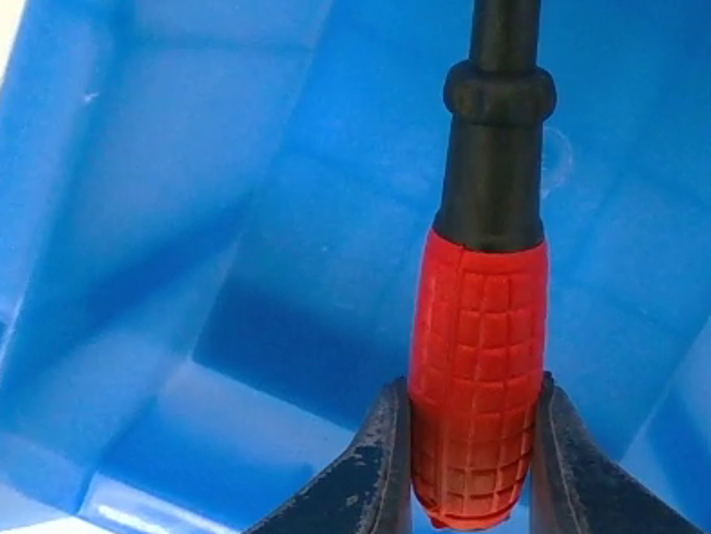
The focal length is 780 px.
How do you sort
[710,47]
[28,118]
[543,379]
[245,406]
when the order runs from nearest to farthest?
1. [28,118]
2. [543,379]
3. [710,47]
4. [245,406]

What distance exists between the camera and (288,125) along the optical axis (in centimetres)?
20.9

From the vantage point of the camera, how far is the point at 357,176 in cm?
21.0

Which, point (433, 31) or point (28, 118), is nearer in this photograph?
point (28, 118)

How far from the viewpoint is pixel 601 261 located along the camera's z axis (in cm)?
20.6

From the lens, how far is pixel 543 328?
120 millimetres

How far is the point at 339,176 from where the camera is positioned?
0.693 feet

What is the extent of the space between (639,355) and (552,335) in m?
0.03

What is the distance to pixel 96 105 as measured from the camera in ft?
0.35

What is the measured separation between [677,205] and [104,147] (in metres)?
0.15

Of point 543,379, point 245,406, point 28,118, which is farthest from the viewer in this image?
point 245,406

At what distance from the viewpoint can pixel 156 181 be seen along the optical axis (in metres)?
0.14

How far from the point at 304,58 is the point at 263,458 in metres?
0.10

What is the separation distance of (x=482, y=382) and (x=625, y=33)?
117 millimetres

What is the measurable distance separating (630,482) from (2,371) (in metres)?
0.09

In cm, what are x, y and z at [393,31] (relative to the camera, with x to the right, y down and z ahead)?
(1.0, -5.9, 20.0)

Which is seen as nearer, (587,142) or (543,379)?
(543,379)

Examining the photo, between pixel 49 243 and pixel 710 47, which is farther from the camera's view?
pixel 710 47

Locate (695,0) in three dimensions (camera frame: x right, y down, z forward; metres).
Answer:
(0.084, -0.066, 0.186)

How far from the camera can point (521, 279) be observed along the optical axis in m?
0.11

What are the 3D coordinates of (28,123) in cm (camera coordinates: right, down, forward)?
(-3.9, -1.7, 10.3)

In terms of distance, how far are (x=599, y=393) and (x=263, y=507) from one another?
9.8 centimetres

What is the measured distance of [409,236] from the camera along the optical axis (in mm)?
212
